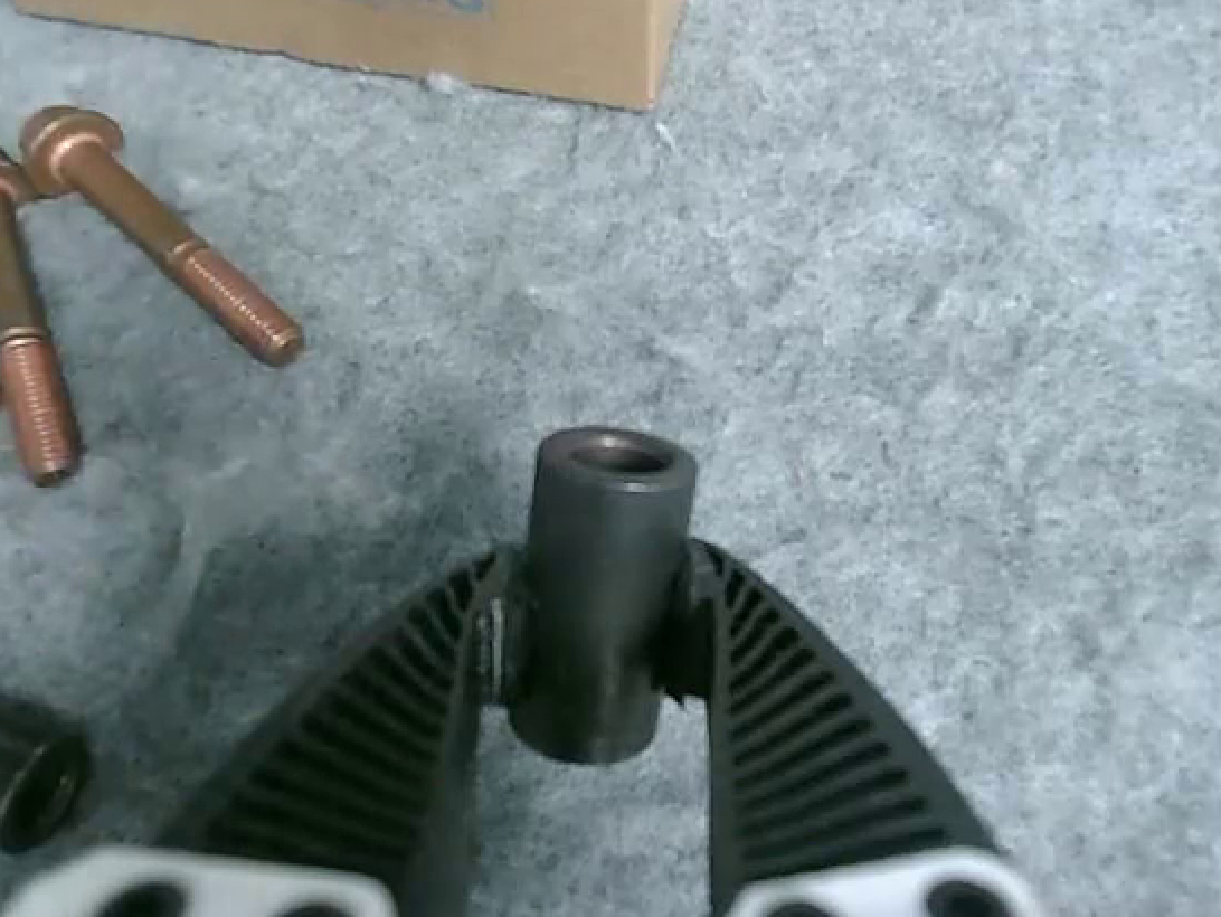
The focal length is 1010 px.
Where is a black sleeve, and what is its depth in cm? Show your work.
Position in the image: (604, 560)
Endpoints: (564, 761), (621, 428)
Apparent size = sqrt((621 - 564)**2 + (761 - 428)**2) = 338 px
True size ~ 4.0 cm
Distance from the camera = focal length * true size / apparent size = 1010 * 4.0 / 338 = 12.0 cm
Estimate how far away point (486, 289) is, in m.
0.199
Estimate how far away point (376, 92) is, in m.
0.224
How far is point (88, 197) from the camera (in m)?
0.203
